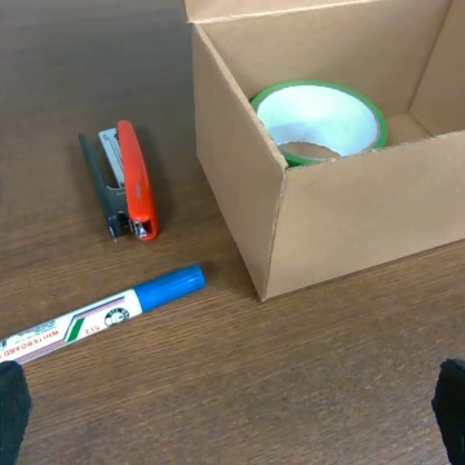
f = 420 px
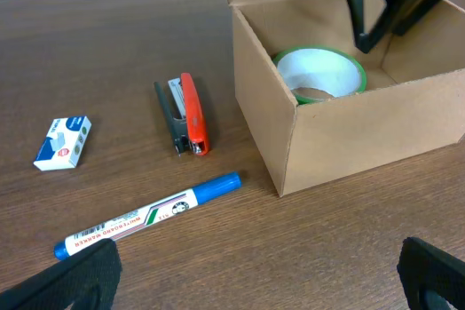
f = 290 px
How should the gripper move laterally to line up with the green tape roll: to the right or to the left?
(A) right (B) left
A
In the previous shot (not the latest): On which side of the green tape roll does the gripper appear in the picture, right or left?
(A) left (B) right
A
